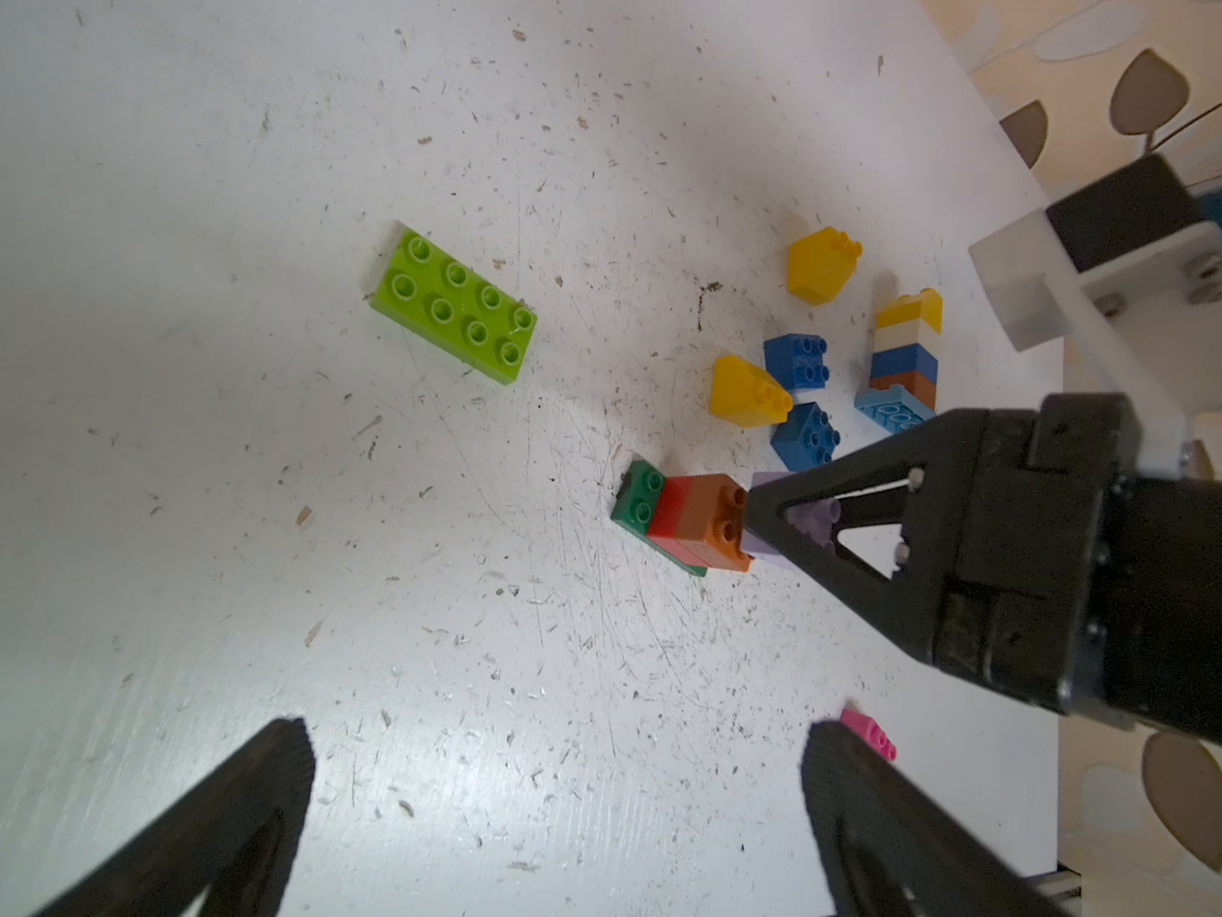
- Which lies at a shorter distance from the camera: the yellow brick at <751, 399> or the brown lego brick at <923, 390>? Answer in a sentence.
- Depth-wise, of the yellow brick at <751, 399> and the brown lego brick at <923, 390>, the nearer is the yellow brick.
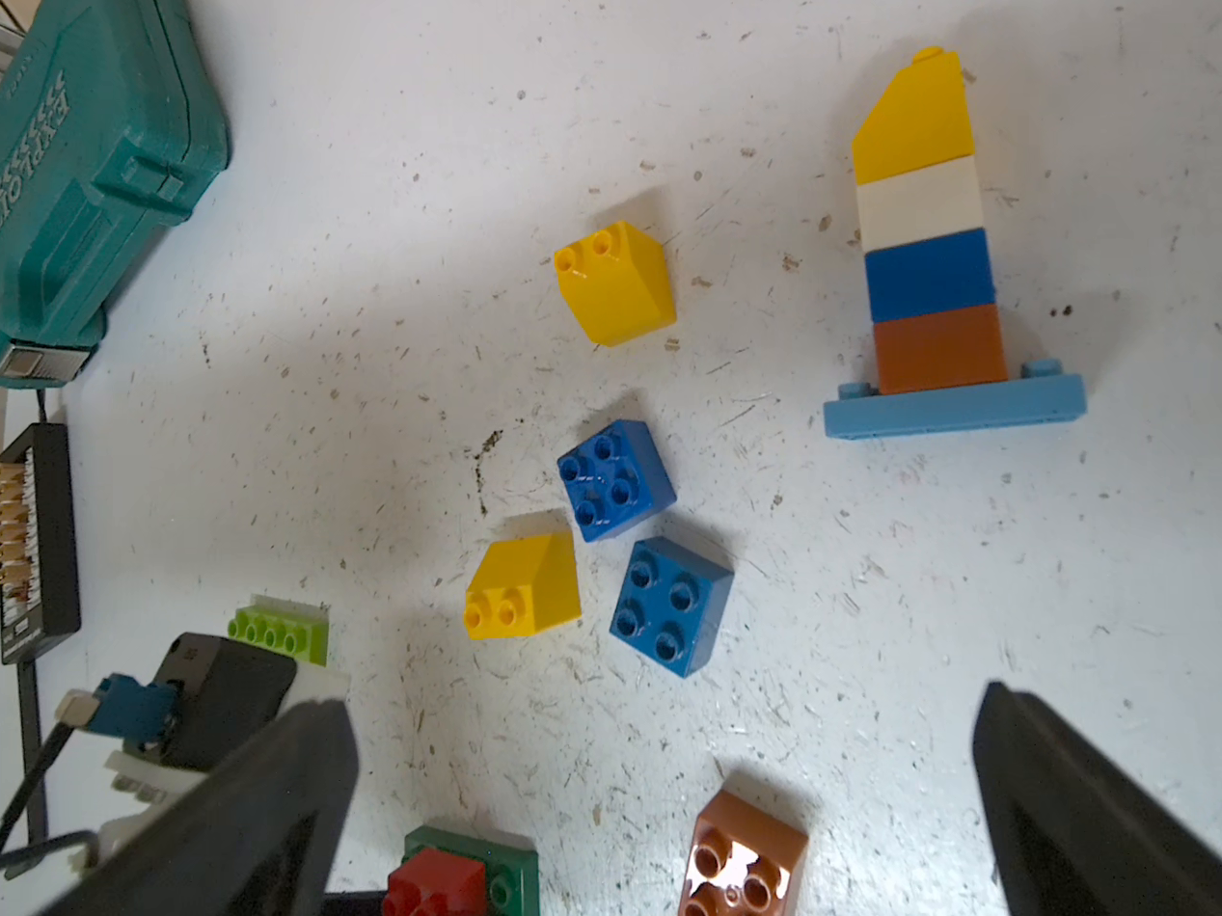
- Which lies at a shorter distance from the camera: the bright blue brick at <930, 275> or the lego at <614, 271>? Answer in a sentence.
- Depth-wise, of the bright blue brick at <930, 275> and the lego at <614, 271>, the nearer is the bright blue brick.
